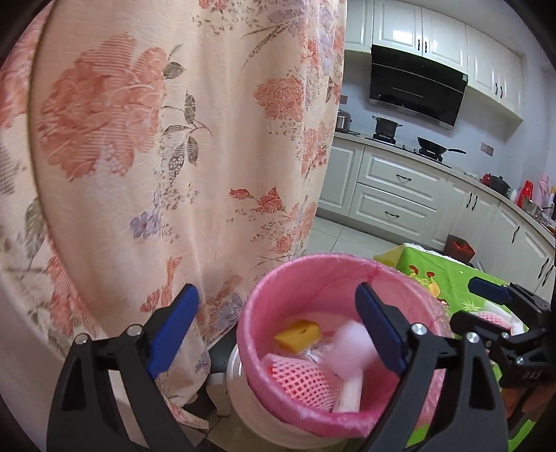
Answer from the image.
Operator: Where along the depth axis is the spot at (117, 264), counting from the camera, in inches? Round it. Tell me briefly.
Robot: Somewhere near 5 in.
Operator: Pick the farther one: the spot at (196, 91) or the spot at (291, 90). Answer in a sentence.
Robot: I'd go with the spot at (291, 90).
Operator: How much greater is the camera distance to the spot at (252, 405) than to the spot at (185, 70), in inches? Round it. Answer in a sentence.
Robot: The spot at (252, 405) sits 5 in further back.
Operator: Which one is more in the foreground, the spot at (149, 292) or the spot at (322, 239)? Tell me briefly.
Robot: Looks like the spot at (149, 292).
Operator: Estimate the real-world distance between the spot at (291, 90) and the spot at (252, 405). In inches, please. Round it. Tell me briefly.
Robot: About 19 in apart.
